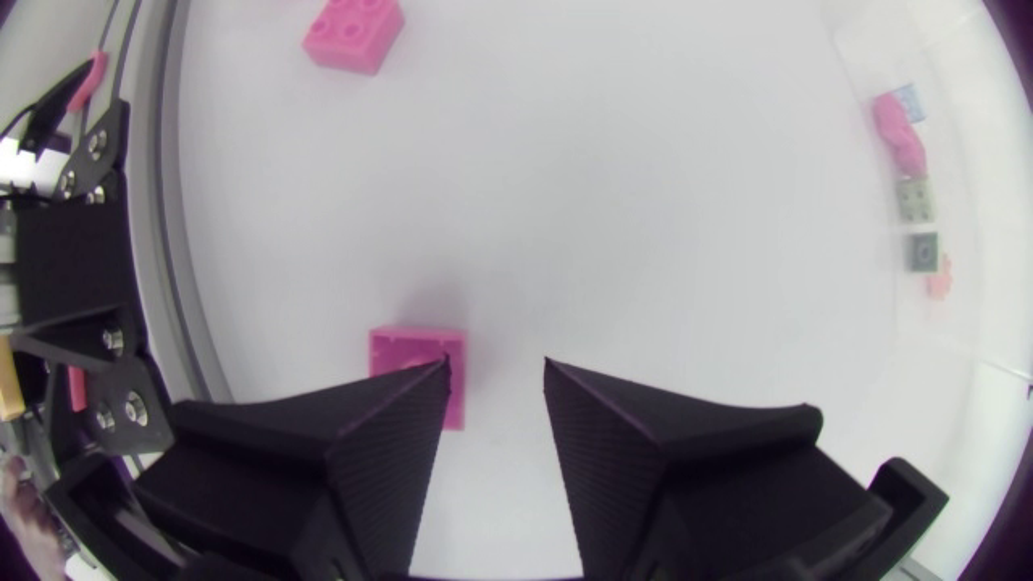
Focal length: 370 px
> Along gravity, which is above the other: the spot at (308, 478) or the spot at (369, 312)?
spot at (308, 478)
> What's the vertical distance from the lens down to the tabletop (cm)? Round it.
13
